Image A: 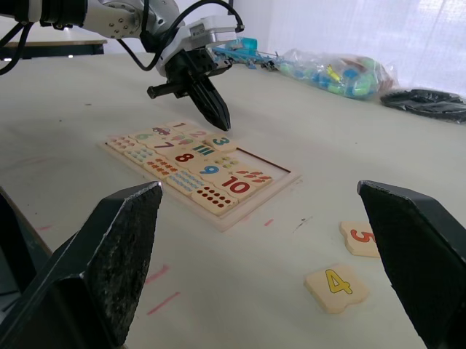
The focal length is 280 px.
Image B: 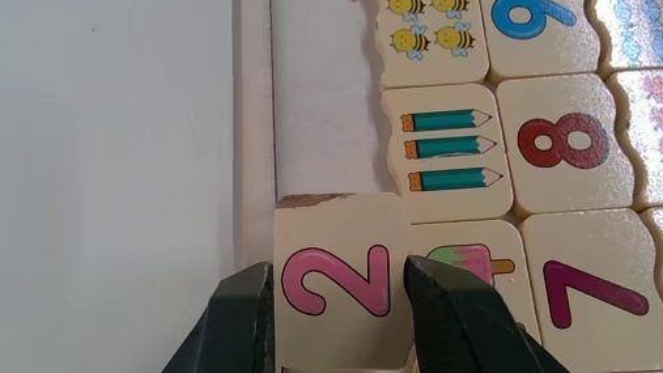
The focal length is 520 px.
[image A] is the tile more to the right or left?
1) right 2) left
1)

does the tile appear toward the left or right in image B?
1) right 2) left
1)

